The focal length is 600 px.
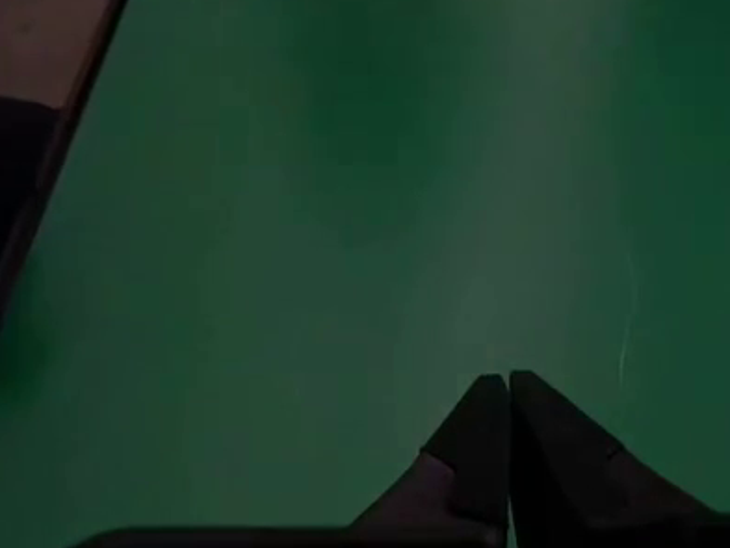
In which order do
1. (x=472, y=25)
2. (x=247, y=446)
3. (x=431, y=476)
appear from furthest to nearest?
(x=472, y=25)
(x=247, y=446)
(x=431, y=476)

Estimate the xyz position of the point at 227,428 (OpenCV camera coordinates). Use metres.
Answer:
(-0.060, 0.069, 0.273)

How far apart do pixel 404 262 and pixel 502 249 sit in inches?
1.82

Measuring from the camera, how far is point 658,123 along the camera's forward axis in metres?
0.282

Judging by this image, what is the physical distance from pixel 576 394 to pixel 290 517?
0.131 metres

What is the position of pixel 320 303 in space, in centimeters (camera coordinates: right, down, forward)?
(-2.0, 1.4, 28.5)

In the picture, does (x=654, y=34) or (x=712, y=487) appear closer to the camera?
(x=712, y=487)

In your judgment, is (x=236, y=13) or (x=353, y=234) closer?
(x=353, y=234)

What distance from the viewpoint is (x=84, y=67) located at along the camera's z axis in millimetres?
367

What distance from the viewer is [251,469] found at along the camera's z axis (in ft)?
0.868

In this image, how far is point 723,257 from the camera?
0.831ft

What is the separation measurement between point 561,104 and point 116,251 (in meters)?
0.235

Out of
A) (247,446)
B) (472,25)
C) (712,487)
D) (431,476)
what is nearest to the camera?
(431,476)

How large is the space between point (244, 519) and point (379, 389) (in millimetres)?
79

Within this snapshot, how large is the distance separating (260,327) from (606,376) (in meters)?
0.157

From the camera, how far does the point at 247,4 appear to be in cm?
35.8

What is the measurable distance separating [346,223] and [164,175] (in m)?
0.104

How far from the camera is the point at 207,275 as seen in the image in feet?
0.993

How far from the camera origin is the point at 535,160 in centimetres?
28.8

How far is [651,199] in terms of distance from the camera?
0.883ft

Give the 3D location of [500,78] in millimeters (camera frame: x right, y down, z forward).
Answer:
(70, -100, 307)

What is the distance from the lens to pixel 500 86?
0.306 meters

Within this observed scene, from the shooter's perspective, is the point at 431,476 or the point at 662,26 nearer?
the point at 431,476
